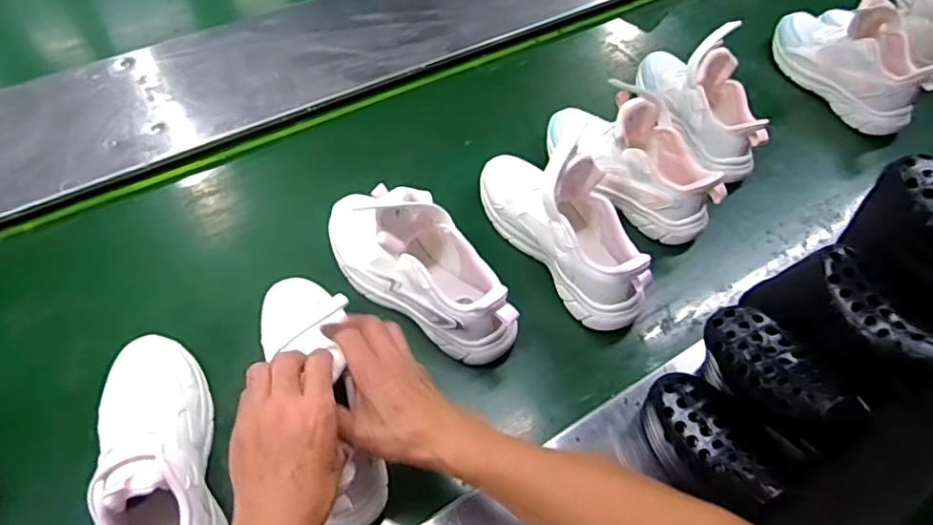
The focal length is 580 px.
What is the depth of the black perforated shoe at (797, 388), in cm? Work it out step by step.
Edge pixels: (706, 321), (853, 437)
Real span across the view ≈ 16.1 cm
Span in pixels = sqrt((853 - 706)^2 + (437 - 321)^2) = 187 px
Depth = focal length * real span / span in pixels = 580 * 16.1 / 187 = 49.9 cm
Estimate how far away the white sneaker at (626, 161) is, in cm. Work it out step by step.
Edge pixels: (559, 110), (703, 230)
Real span across the view ≈ 24.5 cm
Span in pixels = sqrt((703 - 559)^2 + (230 - 110)^2) = 187 px
Depth = focal length * real span / span in pixels = 580 * 24.5 / 187 = 76.0 cm
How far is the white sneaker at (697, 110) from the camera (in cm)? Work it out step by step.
Edge pixels: (692, 53), (743, 179)
Real span across the view ≈ 19.8 cm
Span in pixels = sqrt((743 - 692)^2 + (179 - 53)^2) = 136 px
Depth = focal length * real span / span in pixels = 580 * 19.8 / 136 = 84.4 cm
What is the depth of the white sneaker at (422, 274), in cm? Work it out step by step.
Edge pixels: (356, 194), (489, 363)
Real span across the view ≈ 24.3 cm
Span in pixels = sqrt((489 - 356)^2 + (363 - 194)^2) = 215 px
Depth = focal length * real span / span in pixels = 580 * 24.3 / 215 = 65.6 cm
